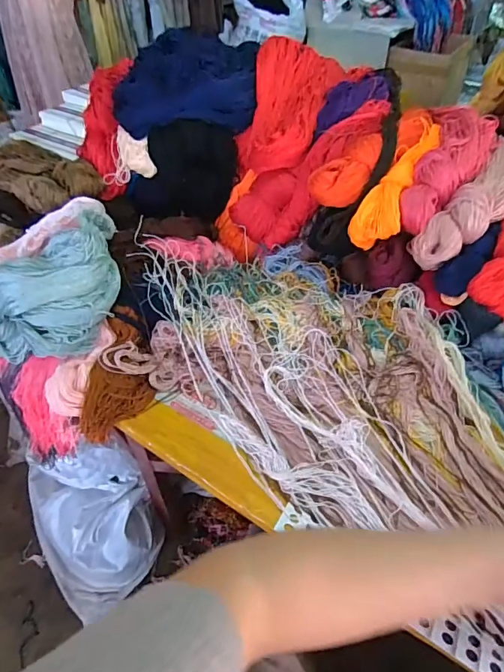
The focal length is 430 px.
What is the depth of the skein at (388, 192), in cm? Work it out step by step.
Endpoints: (435, 123), (360, 249)
Real size ≈ 22.3 cm
Size in pixels = √((435 − 360)² + (249 − 123)²) = 147 px
Depth = focal length × real size ÷ size in pixels = 430 × 22.3 ÷ 147 = 65.2 cm
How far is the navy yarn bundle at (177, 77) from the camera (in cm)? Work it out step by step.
Endpoints: (114, 90), (255, 90)
Real size ≈ 26.7 cm
Size in pixels = 255 − 114 = 141 px
Depth = focal length × real size ÷ size in pixels = 430 × 26.7 ÷ 141 = 81.4 cm
